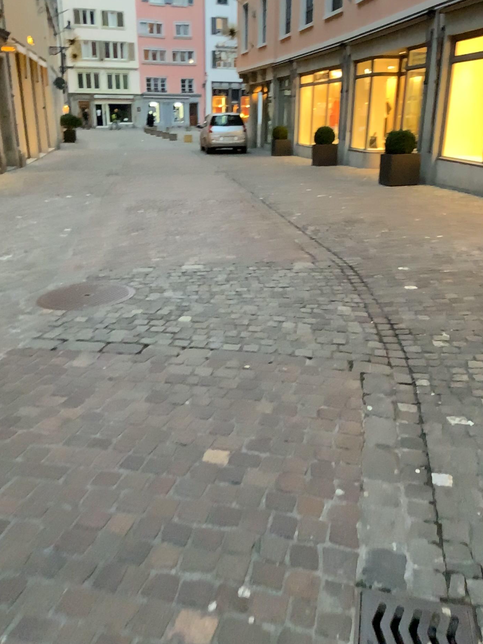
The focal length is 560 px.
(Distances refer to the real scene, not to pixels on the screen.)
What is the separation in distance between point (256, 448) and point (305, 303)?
2.03m

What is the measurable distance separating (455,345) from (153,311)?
6.62 ft

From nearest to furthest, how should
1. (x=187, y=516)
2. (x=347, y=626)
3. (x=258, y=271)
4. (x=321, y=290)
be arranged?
1. (x=347, y=626)
2. (x=187, y=516)
3. (x=321, y=290)
4. (x=258, y=271)

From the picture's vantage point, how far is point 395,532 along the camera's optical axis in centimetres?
187

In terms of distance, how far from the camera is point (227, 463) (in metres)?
2.19

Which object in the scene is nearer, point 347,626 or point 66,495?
point 347,626

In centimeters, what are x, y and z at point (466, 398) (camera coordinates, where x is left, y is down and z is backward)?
(-111, 37, -274)

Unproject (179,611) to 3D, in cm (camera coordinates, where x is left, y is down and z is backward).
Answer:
(17, 79, -153)

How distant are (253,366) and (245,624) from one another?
5.48ft

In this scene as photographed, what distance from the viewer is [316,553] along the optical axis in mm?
1762

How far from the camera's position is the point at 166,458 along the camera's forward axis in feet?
7.27

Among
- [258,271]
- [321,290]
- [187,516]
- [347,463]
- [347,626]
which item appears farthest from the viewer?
[258,271]

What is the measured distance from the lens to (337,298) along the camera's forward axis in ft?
14.1

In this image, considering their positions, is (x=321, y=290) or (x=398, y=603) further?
(x=321, y=290)

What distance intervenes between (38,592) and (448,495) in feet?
4.64

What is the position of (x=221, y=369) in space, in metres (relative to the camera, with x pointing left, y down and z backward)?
(0.11, 0.26, -3.04)

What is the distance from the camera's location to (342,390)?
2833mm

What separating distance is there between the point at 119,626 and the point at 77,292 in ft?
10.5

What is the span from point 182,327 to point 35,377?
40.6 inches

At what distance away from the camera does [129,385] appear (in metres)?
2.84

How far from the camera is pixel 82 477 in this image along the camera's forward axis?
6.87 feet

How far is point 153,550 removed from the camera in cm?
174

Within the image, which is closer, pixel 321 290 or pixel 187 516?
pixel 187 516
